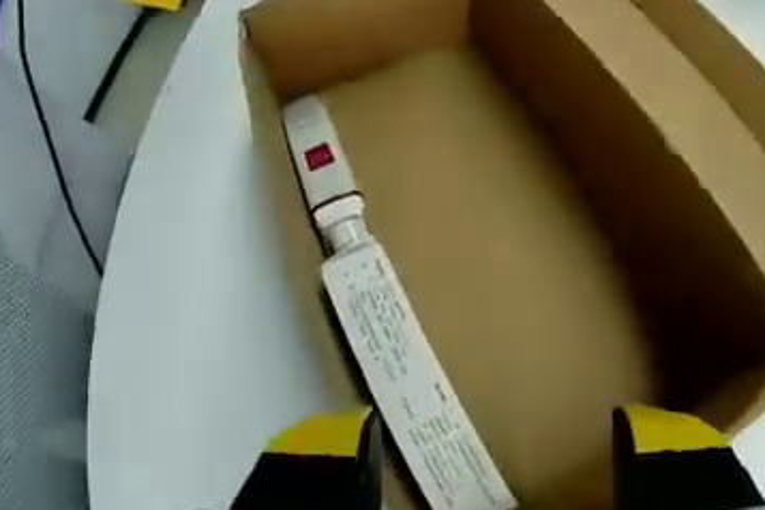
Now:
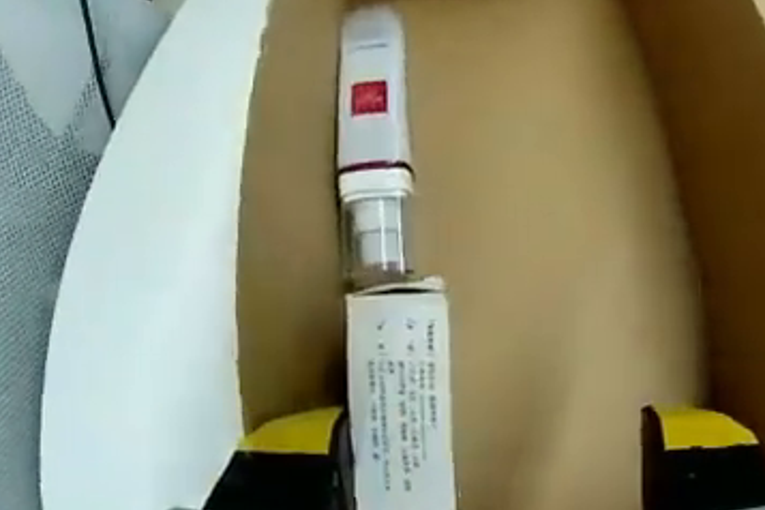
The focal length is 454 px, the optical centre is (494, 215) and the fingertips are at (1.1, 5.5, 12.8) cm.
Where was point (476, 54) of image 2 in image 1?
[383, 115]
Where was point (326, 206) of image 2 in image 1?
[311, 233]
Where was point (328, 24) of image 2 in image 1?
[274, 116]
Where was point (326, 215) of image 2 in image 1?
[312, 238]
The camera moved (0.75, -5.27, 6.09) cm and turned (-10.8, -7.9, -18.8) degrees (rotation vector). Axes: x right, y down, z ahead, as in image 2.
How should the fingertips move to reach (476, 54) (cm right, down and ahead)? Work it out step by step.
Match in image 1: (383, 115)
Lens distortion: small
Without the rotation = (383, 115) rotated by (10.8, 7.9, 18.8) degrees = (495, 2)
Shift in y = 2 - 54 = -52 px
Pixels from centre = 2 - 215 = -213 px
Depth = (focal length * move down - pixels from centre * move ahead) / shift = (454 * (-5.27) - (-213) * 6.09) / (-52) = (-2392.58 - (-1297.17)) / (-52) = -1095.41 / (-52) = 21.1 cm
Right of the camera ~ -0.9 cm
Down from the camera ~ -7.8 cm
Offset = (right, down, depth) - fingertips = (-0.9, -7.8, 21.1) - (1.1, 5.5, 12.8) = (-2.0, -13.3, 8.3) cm
Would the fingertips close on that exact spot? no
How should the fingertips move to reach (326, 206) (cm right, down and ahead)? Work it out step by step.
Match in image 1: (311, 233)
Lens distortion: small
Without the rotation = (311, 233) rotated by (10.8, 7.9, 18.8) degrees = (394, 100)
Shift in y = 100 - 206 = -106 px
Pixels from centre = 100 - 215 = -115 px
Depth = (focal length * move down - pixels from centre * move ahead) / shift = (454 * (-5.27) - (-115) * 6.09) / (-106) = (-2392.58 - (-700.35)) / (-106) = -1692.23 / (-106) = 16.0 cm
Right of the camera ~ -6.2 cm
Down from the camera ~ -0.3 cm
Offset = (right, down, depth) - fingertips = (-6.2, -0.3, 16.0) - (1.1, 5.5, 12.8) = (-7.3, -5.8, 3.2) cm
Would the fingertips close on that exact spot? no
